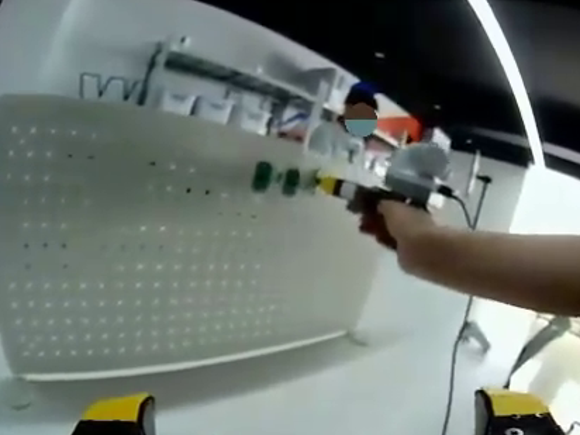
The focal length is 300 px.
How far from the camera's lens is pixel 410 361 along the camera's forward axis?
588 mm

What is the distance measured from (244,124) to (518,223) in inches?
195.89

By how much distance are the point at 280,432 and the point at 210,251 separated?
27.2 centimetres

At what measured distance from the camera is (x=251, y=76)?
7.968 ft

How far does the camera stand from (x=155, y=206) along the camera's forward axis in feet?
1.118

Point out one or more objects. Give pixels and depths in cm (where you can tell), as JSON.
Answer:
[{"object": "cable", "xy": [452, 369]}, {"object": "white pegboard mounting plate", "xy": [138, 251], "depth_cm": 34.1}]

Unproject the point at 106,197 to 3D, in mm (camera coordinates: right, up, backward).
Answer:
(-213, 29, -301)

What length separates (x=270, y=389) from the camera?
42.2 cm

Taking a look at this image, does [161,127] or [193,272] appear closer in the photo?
[161,127]

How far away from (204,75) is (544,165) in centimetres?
573.2

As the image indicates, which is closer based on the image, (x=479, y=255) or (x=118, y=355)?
(x=479, y=255)

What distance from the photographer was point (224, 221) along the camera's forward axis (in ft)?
1.324

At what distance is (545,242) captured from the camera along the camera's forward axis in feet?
0.700

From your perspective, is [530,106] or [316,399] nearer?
[316,399]

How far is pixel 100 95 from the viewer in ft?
6.860

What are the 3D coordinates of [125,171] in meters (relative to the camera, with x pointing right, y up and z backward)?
(-0.189, 0.059, -0.308)

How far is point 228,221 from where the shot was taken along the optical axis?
40.8cm

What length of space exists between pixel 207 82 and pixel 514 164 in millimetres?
5504
